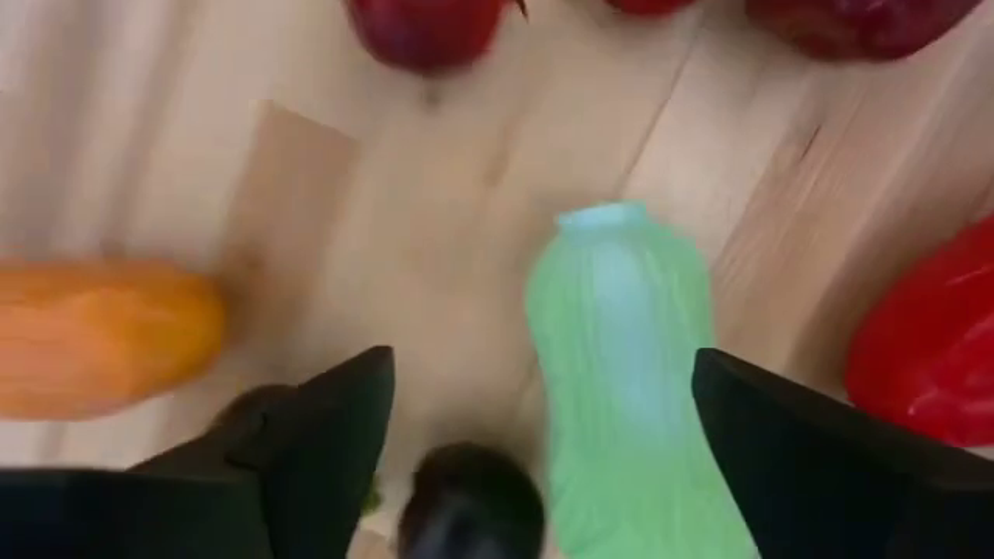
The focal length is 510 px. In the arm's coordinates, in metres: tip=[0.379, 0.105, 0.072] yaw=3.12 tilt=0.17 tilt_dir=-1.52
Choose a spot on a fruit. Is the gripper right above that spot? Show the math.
Fruit: pixel (112, 325)
Spot straight below the gripper: (531, 294)
Offset right in the picture ≈ -0.124 m
Offset up in the picture ≈ -0.001 m
Picture right, in the arm's axes = (cos(yaw), sin(yaw)) = (cos(3.12), sin(3.12)) = (-1.000, 0.022)
Picture up, in the arm's axes = (-sin(yaw), cos(yaw)) = (-0.022, -1.000)
Move = offset right × picture right + offset up × picture up = -0.124 × (-1.000, 0.022) + (-0.001) × (-0.022, -1.000) = (0.124, -0.002) m
New position = tip + move = (0.379, 0.105) + (0.124, -0.002) = (0.503, 0.103) m
Length of the move = √(0.124² + (-0.002)²) = 0.124 m
Lined up (within 0.02 m)? 0.124 ≥ 0.02, so no
